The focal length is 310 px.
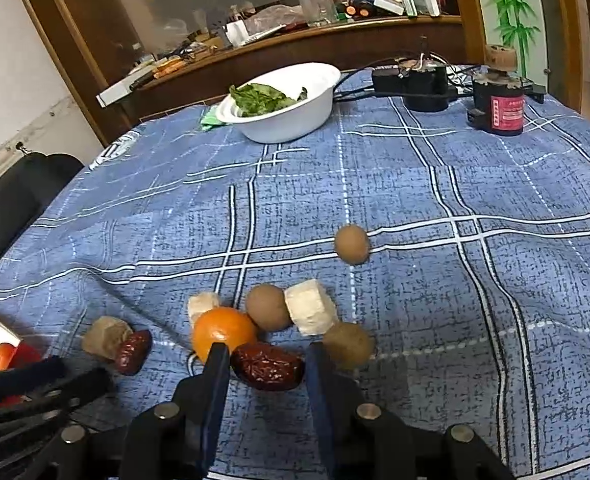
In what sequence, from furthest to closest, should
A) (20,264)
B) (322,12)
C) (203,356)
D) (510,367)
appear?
1. (322,12)
2. (20,264)
3. (203,356)
4. (510,367)

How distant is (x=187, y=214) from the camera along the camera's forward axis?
0.240 metres

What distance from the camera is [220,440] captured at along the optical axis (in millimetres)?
118

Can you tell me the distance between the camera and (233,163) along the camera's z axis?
0.325 m

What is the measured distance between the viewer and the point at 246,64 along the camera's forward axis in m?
0.672

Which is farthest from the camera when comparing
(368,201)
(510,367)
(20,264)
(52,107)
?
(52,107)

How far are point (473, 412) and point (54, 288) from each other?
14.13 inches

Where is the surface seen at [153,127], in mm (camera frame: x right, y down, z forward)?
(-274, -231, 554)

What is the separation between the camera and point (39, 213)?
938 millimetres

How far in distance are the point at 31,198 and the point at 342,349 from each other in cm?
132.8

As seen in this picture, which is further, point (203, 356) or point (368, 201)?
point (368, 201)

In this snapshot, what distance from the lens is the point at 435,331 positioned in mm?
134

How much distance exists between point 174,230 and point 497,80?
12.78 inches

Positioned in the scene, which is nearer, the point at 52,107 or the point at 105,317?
the point at 105,317

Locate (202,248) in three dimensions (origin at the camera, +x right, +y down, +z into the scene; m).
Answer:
(-0.070, 0.006, 0.230)

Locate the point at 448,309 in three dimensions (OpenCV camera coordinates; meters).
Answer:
(0.077, 0.032, 0.140)

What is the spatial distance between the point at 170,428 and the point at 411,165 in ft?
0.768

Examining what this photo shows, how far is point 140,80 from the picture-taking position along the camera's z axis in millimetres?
822

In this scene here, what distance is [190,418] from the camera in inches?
2.72

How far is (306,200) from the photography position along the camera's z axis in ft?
0.765

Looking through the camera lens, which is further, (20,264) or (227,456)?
(20,264)

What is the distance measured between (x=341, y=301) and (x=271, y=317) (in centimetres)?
4.0

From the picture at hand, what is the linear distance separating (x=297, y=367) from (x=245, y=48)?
738mm
